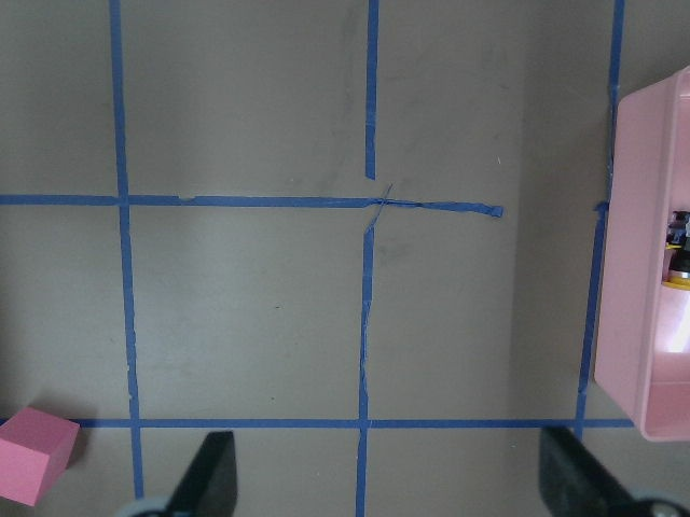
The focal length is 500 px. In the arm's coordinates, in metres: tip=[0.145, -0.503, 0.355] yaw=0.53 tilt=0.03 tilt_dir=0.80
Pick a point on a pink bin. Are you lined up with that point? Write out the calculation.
Pink bin: at (643, 344)
Going straight down, the gripper lands at: (350, 278)
Offset right in the image: about 0.254 m
Offset up in the image: about -0.051 m
Image right, in the arm's axes = (cos(yaw), sin(yaw)) = (cos(0.53), sin(0.53)) = (0.863, 0.506)
Image up, in the arm's axes = (-sin(yaw), cos(yaw)) = (-0.506, 0.863)
Move = offset right * image right + offset up * image up = 0.254 * (0.863, 0.506) + (-0.051) * (-0.506, 0.863) = (0.245, 0.085) m
Target = tip + move = (0.145, -0.503) + (0.245, 0.085) = (0.390, -0.418) m
Distance to move = sqrt(0.245^2 + 0.085^2) = 0.259 m
Lined up (within 0.02 m)? 0.259 >= 0.02, so no
